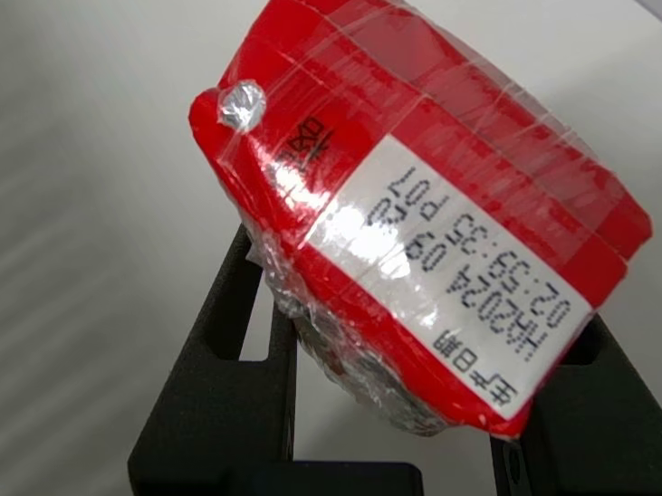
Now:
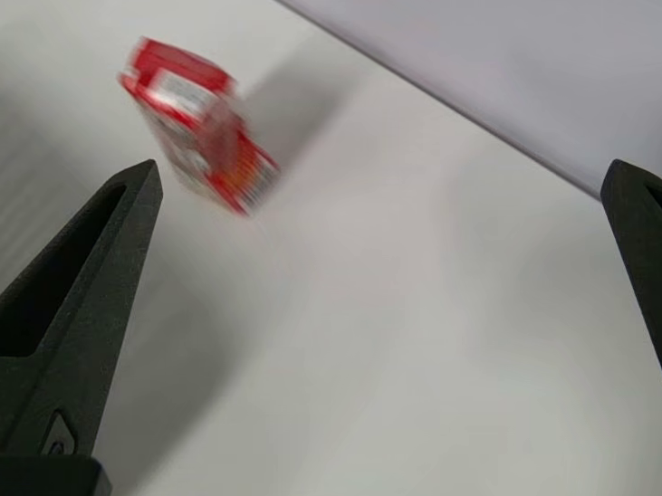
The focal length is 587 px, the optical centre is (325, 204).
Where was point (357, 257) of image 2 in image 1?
out of view
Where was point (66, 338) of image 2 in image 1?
on the gripper
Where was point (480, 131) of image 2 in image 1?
out of view
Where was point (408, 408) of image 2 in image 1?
out of view
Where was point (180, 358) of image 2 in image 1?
out of view
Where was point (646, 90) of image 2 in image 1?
out of view
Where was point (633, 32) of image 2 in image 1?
out of view
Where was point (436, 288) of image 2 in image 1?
out of view
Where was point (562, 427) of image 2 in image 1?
out of view
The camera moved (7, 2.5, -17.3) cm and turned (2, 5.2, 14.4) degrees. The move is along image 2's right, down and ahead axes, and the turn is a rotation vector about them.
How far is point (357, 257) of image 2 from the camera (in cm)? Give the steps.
In image 1: out of view, so can't triangulate
Depth by eye ~ 29.1 cm
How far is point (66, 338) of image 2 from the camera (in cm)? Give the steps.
In image 1: it moves with the camera, so can't triangulate
Depth by eye ~ 8.2 cm
